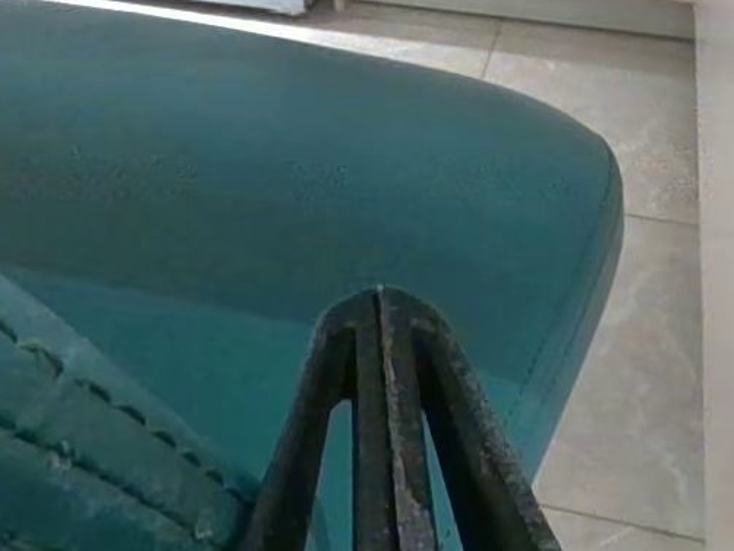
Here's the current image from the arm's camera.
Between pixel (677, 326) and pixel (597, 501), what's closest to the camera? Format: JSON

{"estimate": "pixel (597, 501)"}

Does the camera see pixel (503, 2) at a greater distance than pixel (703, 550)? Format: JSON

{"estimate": true}

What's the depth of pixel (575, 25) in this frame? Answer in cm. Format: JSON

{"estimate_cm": 183.3}

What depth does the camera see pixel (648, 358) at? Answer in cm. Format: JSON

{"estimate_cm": 112.9}

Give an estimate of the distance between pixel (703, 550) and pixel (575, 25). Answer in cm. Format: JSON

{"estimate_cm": 117.0}

